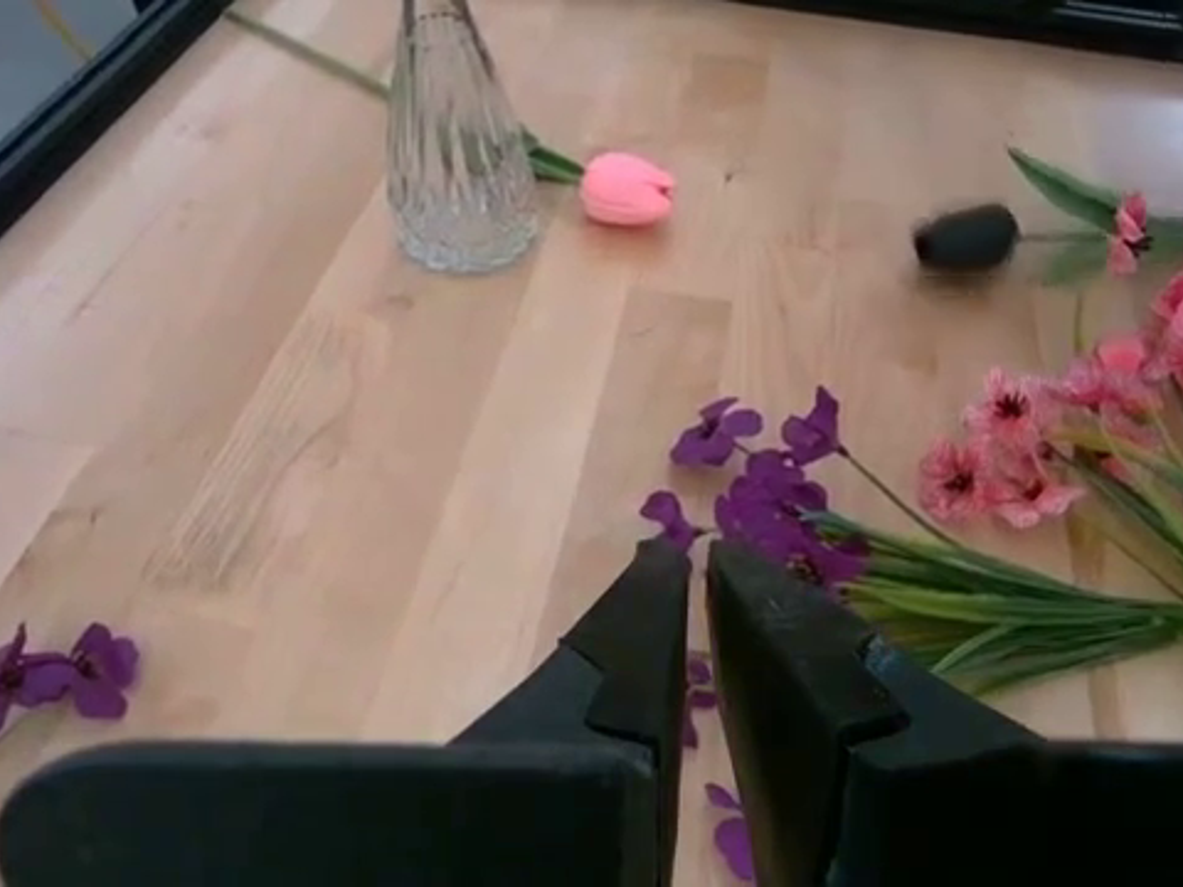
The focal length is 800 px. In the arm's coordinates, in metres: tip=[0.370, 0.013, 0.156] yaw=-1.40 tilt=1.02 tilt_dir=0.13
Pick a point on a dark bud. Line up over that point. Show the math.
Dark bud: at (964, 235)
Going straight down, the gripper lands at: (626, 855)
Gap right in the image: about 0.152 m
Gap up in the image: about 0.248 m
Image right, in the arm's axes = (cos(yaw), sin(yaw)) = (cos(-1.40), sin(-1.40)) = (0.170, -0.985)
Image up, in the arm's axes = (-sin(yaw), cos(yaw)) = (0.985, 0.170)
Move = gap right * image right + gap up * image up = 0.152 * (0.170, -0.985) + 0.248 * (0.985, 0.170) = (0.270, -0.108) m
Target = tip + move = (0.370, 0.013) + (0.270, -0.108) = (0.640, -0.095) m
Length of the move = sqrt(0.270^2 + (-0.108)^2) = 0.291 m
Lined up to begin with (within 0.02 m)? 0.291 >= 0.02, so no
